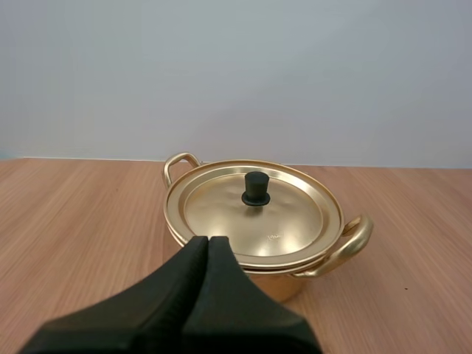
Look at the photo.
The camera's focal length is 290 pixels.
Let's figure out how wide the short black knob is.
20 millimetres.

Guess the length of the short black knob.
33 millimetres.

